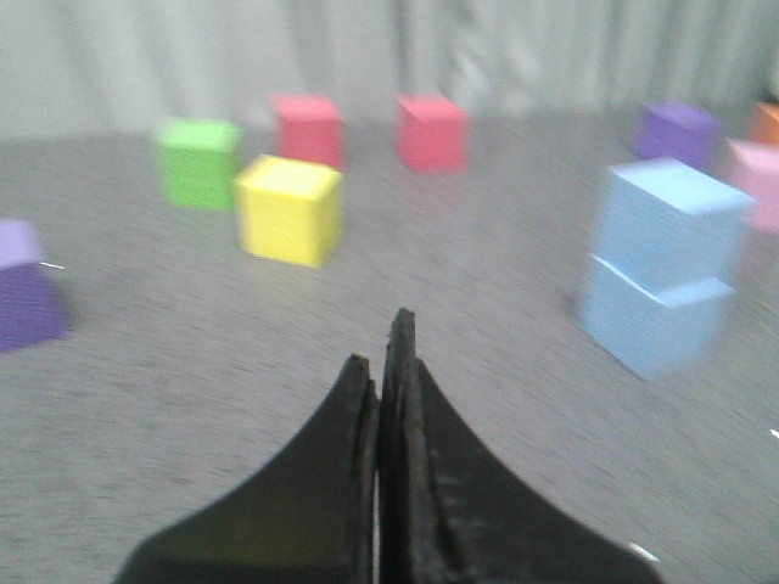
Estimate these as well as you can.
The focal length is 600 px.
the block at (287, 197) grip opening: 8.8 centimetres
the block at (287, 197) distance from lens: 45.7 centimetres
